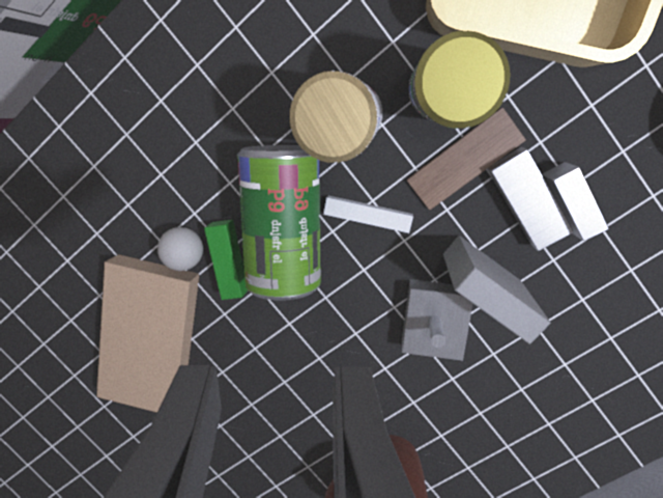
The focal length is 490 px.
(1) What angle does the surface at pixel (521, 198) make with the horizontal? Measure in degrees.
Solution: 0
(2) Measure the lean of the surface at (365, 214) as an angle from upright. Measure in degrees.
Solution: 90
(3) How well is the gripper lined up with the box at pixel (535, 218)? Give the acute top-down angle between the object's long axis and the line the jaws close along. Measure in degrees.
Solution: 55
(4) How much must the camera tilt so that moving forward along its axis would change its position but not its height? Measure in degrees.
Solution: 72
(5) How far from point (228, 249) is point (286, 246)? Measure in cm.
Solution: 8
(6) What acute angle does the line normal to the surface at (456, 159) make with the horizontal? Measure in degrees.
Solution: 90
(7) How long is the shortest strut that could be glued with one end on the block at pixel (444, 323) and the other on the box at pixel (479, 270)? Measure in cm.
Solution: 1
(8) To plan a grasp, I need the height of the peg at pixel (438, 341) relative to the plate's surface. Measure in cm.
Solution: 4
